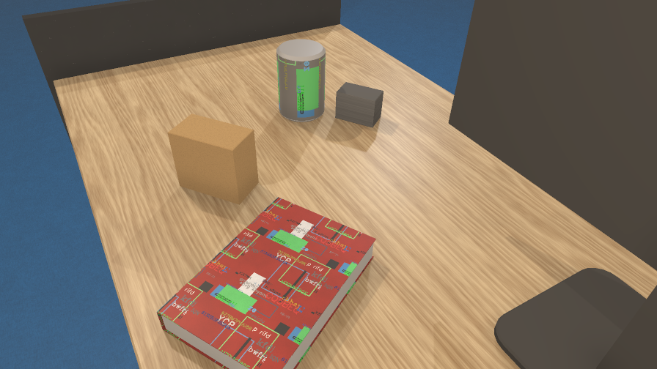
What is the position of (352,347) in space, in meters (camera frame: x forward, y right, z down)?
(0.441, 0.022, 0.153)

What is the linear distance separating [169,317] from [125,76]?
578mm

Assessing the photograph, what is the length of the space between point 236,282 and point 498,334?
0.257m

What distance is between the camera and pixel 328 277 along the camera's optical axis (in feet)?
1.534

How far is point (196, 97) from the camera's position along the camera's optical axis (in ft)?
2.633

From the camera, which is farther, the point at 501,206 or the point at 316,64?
the point at 316,64

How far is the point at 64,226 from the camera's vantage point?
1.855 metres

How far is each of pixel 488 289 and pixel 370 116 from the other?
33.4 cm

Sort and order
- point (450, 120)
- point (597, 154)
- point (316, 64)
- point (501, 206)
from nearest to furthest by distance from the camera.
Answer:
point (597, 154) < point (450, 120) < point (501, 206) < point (316, 64)

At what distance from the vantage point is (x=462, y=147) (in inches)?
27.68

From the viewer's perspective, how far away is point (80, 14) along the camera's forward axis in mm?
817

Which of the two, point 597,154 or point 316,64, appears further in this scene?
point 316,64

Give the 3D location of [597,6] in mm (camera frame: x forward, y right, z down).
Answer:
(349, 200, -132)

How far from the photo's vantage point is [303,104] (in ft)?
2.372

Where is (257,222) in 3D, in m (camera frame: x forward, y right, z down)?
(0.525, -0.080, 0.043)

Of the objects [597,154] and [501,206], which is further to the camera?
[501,206]

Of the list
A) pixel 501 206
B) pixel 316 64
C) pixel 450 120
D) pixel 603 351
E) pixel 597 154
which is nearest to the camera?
pixel 597 154

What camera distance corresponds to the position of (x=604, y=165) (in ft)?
1.254

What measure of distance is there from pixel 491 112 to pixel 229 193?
321 mm

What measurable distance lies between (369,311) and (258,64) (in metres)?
0.593

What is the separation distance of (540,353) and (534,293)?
8.0cm

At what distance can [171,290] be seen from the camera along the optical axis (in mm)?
487

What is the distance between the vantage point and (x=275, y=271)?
0.472m
